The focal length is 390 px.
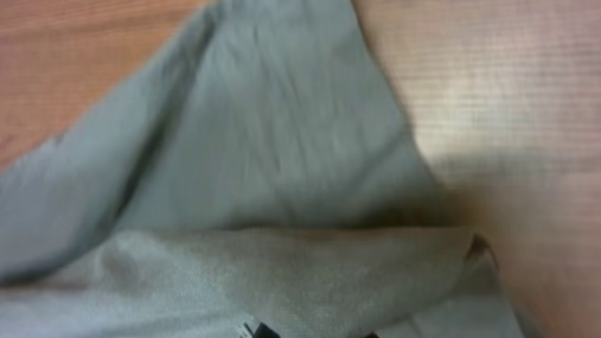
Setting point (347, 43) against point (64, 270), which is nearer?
point (347, 43)

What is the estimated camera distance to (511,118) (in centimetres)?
19.1

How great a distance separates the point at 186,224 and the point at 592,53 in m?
0.237

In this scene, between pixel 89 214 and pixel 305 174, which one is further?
pixel 89 214

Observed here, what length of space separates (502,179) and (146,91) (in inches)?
8.70

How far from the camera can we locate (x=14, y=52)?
339mm

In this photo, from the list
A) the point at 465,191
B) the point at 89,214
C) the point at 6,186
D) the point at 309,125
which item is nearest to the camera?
the point at 465,191

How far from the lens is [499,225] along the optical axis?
0.193m

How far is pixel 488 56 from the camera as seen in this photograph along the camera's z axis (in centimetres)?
19.5

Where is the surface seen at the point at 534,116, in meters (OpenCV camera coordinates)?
(0.115, -0.026, 0.187)

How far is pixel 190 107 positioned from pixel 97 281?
136 millimetres

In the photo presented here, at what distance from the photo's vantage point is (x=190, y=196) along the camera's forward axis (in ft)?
0.804

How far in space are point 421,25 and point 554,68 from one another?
0.068 metres

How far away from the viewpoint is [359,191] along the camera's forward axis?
0.206 m

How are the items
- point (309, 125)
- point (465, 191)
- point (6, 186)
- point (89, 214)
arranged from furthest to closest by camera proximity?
point (6, 186), point (89, 214), point (309, 125), point (465, 191)

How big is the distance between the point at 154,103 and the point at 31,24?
0.571 feet

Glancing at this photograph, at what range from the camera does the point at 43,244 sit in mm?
296

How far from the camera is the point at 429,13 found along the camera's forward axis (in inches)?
8.09

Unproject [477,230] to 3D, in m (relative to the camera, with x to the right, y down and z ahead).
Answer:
(0.091, 0.032, 0.196)

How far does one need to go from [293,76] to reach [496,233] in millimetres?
140

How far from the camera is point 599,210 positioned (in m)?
0.177

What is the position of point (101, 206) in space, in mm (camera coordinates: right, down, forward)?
(-141, 27, 272)

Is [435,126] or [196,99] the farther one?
[196,99]
